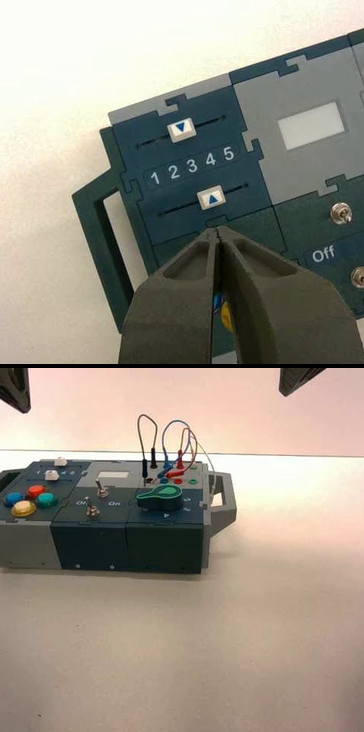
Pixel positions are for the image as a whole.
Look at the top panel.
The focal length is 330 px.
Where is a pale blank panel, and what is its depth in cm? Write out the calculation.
Location: (311, 125)
Edges: (282, 135), (339, 116)
Span in pixels = √((339 − 282)² + (135 − 116)²) = 60 px
Physical span ≈ 4.9 cm
Depth = focal length × physical span ÷ span in pixels = 330 × 4.9 ÷ 60 = 27.0 cm
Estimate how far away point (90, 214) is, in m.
0.273
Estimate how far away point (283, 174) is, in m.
0.263
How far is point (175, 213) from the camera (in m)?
0.265
